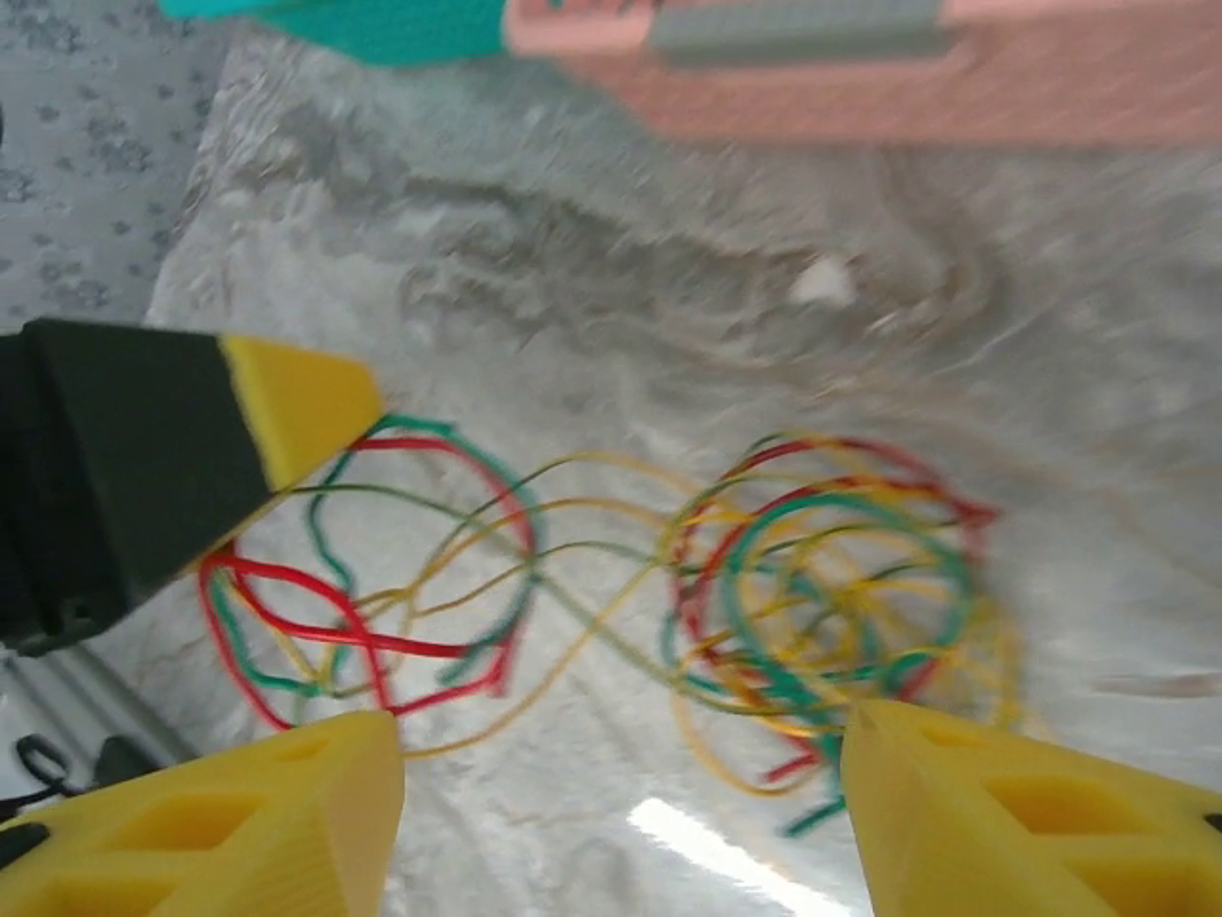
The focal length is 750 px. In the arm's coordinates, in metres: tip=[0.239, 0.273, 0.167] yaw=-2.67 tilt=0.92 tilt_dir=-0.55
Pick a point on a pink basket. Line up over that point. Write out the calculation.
Pink basket: at (1033, 71)
Spot straight below the gripper: (922, 708)
Gap right in the picture ≈ 0.061 m
Gap up in the picture ≈ 0.148 m
Picture right, in the arm's axes = (cos(yaw), sin(yaw)) = (cos(-2.67), sin(-2.67)) = (-0.891, -0.454)
Picture up, in the arm's axes = (-sin(yaw), cos(yaw)) = (0.454, -0.891)
Move = gap right × picture right + gap up × picture up = 0.061 × (-0.891, -0.454) + 0.148 × (0.454, -0.891) = (0.013, -0.160) m
Goal = tip + move = (0.239, 0.273) + (0.013, -0.160) = (0.252, 0.113) m
Distance to move = √(0.013² + (-0.160)²) = 0.161 m
Already lined up (within 0.02 m)? 0.161 ≥ 0.02, so no
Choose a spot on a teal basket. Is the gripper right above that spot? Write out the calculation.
Teal basket: at (388, 33)
Spot straight below the gripper: (922, 708)
Gap right in the picture ≈ -0.180 m
Gap up in the picture ≈ 0.304 m
Picture right, in the arm's axes = (cos(yaw), sin(yaw)) = (cos(-2.67), sin(-2.67)) = (-0.891, -0.454)
Picture up, in the arm's axes = (-sin(yaw), cos(yaw)) = (0.454, -0.891)
Move = gap right × picture right + gap up × picture up = -0.180 × (-0.891, -0.454) + 0.304 × (0.454, -0.891) = (0.298, -0.189) m
Goal = tip + move = (0.239, 0.273) + (0.298, -0.189) = (0.537, 0.084) m
Distance to move = √(0.298² + (-0.189)²) = 0.353 m
Lined up (within 0.02 m)? 0.353 ≥ 0.02, so no
